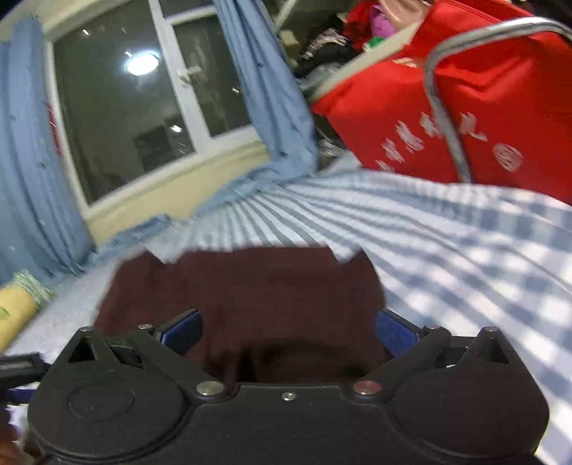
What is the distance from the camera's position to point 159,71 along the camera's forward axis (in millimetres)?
1235

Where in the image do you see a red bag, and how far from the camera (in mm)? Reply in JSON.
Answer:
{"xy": [464, 107], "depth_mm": 262}

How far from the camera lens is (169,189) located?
132.9cm

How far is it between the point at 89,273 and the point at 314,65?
1.423 meters

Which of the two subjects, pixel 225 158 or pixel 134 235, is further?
pixel 225 158

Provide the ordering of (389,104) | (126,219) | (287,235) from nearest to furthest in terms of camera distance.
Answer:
(389,104) < (287,235) < (126,219)

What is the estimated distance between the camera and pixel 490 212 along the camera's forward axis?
0.251 metres

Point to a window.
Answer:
(121, 103)

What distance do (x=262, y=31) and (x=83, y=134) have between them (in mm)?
1223

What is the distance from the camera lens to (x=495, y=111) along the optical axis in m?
0.218

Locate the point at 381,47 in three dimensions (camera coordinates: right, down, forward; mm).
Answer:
(282, -611, 618)

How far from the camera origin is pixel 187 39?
1199 mm

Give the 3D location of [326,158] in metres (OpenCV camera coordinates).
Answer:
(0.156, -0.376, 1.103)

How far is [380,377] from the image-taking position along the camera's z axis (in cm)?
5.9

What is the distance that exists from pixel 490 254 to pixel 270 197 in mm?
788

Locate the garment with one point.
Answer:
(246, 286)

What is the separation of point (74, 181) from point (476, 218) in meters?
1.826

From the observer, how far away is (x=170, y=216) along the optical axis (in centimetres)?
134.6

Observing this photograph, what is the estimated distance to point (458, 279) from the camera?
199 millimetres

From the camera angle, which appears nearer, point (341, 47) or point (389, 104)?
point (389, 104)
